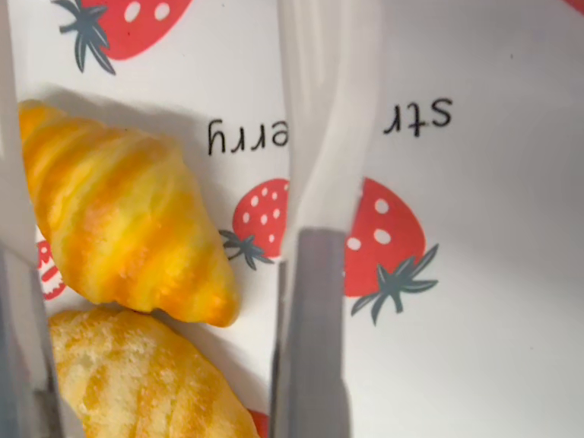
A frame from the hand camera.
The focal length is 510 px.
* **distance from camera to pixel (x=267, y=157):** 250 mm.
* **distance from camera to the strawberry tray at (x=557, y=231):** 235 mm.
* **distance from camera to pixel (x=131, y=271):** 212 mm.
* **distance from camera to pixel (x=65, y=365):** 210 mm.
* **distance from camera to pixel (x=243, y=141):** 252 mm.
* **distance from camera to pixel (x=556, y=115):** 238 mm.
